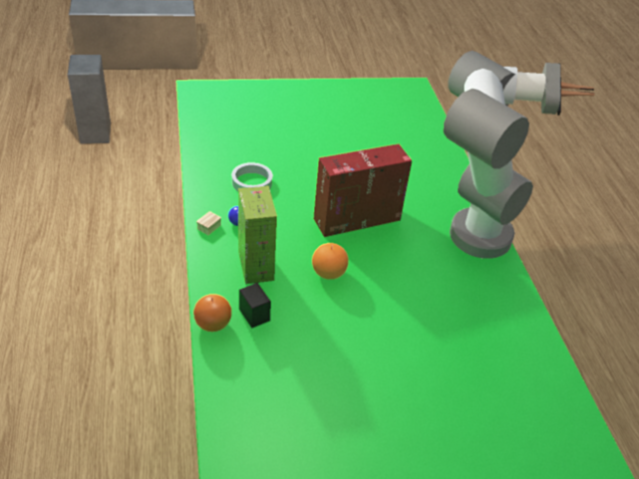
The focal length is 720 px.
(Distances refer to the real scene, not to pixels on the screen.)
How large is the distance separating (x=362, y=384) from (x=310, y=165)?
2.101 feet

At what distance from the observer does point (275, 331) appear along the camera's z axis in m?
1.365

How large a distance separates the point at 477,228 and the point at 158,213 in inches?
51.89

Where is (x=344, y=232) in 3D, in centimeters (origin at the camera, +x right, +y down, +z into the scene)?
(5.4, -1.5, 157.6)

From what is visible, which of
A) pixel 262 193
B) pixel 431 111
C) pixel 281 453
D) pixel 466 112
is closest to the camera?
pixel 281 453

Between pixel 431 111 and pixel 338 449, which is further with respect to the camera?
pixel 431 111

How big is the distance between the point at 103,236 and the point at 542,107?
1.485 metres

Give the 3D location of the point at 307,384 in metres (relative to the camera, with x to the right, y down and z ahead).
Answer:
(-0.021, 0.257, 1.280)

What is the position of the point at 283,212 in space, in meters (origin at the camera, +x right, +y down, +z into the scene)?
(-0.079, -0.060, 1.613)

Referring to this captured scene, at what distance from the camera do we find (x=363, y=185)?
1501 mm

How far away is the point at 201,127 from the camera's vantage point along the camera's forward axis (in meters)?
1.825

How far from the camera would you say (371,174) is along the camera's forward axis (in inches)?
58.60

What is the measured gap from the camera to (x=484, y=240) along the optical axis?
5.057 ft

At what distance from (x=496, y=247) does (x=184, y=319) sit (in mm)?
1035

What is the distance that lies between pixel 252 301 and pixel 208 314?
0.271ft

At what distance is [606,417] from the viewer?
201.4 cm

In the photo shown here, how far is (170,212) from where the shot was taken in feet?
8.259

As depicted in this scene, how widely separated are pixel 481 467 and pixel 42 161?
2.057m

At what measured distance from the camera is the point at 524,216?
264.3cm

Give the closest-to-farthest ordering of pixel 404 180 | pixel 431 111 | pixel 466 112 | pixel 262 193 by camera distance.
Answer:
pixel 466 112, pixel 262 193, pixel 404 180, pixel 431 111

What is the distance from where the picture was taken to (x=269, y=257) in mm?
1410

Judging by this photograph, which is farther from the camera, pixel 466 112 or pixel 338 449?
pixel 466 112
